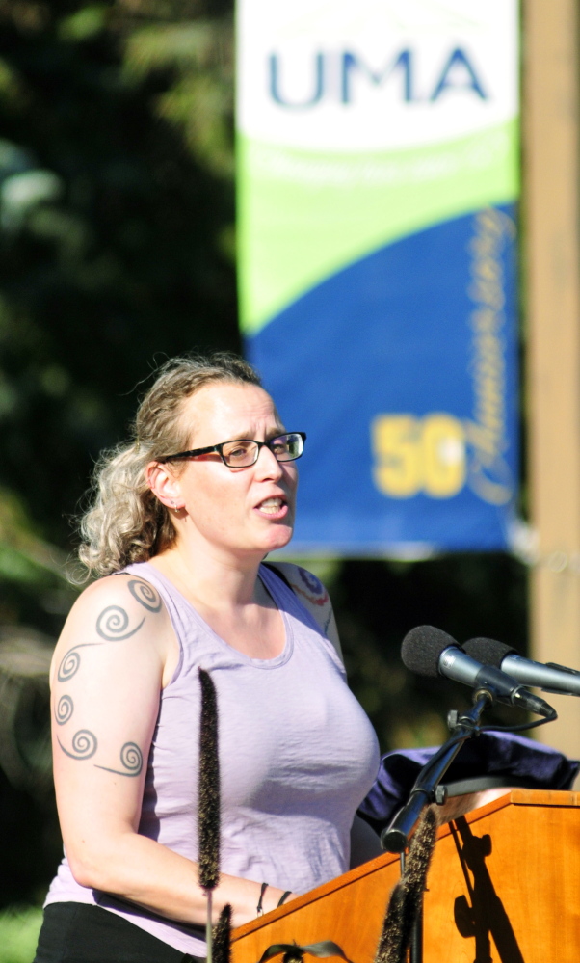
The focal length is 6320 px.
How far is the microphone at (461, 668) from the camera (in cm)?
667.0
